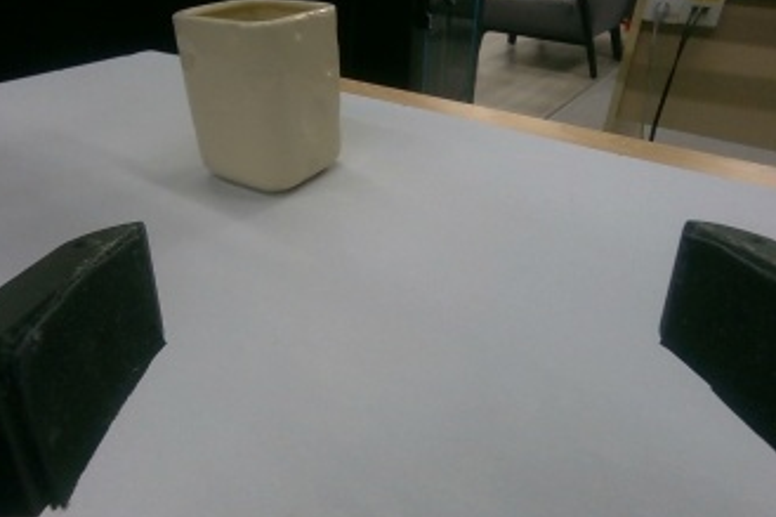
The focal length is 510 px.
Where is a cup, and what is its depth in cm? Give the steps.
Position in the image: (260, 95)
Endpoints: (190, 100), (340, 90)
Size in the image = √((340 − 190)² + (100 − 90)²) = 150 px
Physical size ≈ 9.7 cm
Depth = focal length × physical size ÷ size in the image = 510 × 9.7 ÷ 150 = 33.0 cm
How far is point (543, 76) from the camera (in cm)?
316.5
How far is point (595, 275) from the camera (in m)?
0.270
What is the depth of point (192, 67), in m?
0.313
